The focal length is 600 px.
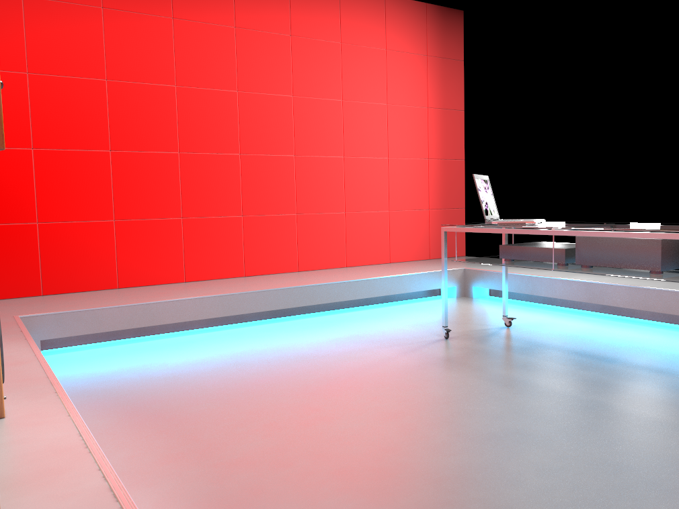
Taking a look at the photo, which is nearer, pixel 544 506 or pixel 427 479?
pixel 544 506

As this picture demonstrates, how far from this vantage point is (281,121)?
500 cm

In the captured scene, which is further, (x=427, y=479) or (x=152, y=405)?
(x=152, y=405)

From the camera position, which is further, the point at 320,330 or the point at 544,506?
the point at 320,330

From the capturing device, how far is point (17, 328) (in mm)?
2963

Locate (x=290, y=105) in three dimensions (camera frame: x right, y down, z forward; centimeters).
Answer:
(-42, -126, 503)

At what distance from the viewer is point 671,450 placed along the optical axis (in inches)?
76.3

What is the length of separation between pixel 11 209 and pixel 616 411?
12.3 feet

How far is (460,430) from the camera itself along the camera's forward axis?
7.08 feet

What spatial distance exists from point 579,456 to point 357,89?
13.6ft

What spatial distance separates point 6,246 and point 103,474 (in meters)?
3.20

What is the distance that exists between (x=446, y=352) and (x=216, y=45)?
3.01 meters

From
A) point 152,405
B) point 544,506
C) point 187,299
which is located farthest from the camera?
point 187,299

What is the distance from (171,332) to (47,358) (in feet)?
2.68

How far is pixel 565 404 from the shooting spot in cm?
240

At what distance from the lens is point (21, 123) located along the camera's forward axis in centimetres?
396

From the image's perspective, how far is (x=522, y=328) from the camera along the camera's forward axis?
3.85 metres

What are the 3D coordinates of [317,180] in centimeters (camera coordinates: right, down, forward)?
(-19, -65, 522)

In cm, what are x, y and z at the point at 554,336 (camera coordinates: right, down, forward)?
(130, 49, 360)

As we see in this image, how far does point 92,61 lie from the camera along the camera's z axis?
418 cm

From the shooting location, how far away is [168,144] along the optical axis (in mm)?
4498

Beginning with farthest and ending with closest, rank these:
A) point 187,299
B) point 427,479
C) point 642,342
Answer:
point 187,299 > point 642,342 > point 427,479

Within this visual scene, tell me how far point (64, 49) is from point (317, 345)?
268 cm
